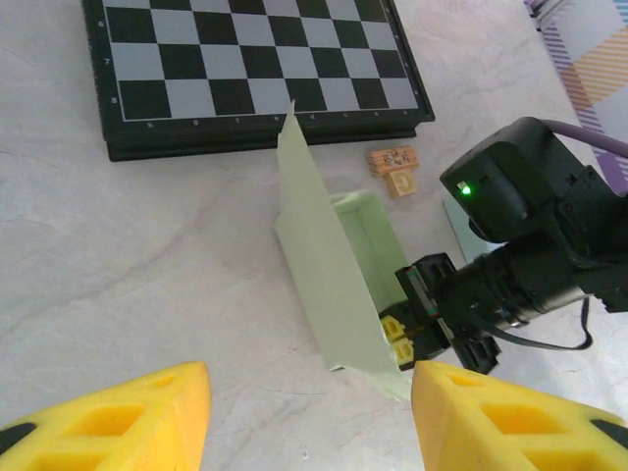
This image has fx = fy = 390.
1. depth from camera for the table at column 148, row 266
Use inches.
13.6 inches.
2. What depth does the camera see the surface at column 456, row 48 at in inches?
The depth is 22.6 inches.
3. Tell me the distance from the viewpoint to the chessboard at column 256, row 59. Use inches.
That's 15.6 inches.
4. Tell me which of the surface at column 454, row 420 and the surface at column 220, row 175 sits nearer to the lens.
The surface at column 454, row 420.
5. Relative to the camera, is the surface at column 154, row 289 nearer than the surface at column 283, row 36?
yes
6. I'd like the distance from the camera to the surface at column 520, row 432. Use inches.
Somewhere near 2.8 inches.
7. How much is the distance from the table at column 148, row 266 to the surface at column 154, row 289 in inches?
Around 0.9 inches.
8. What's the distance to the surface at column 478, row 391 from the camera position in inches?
Roughly 2.9 inches.
